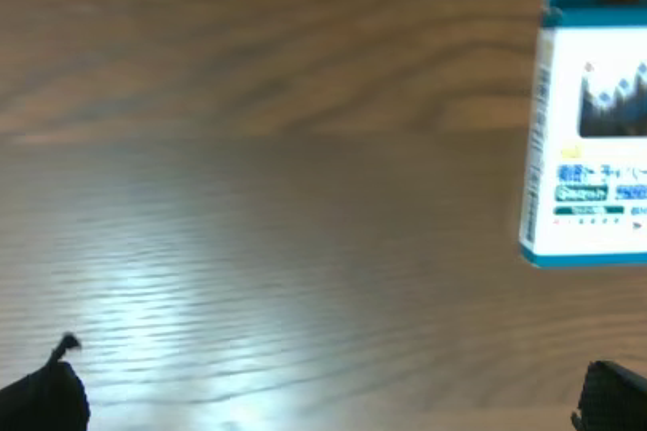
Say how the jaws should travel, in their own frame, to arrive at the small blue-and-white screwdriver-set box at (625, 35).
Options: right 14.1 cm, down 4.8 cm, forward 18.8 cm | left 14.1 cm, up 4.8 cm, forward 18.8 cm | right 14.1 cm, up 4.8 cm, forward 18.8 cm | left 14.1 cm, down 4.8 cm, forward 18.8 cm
right 14.1 cm, up 4.8 cm, forward 18.8 cm
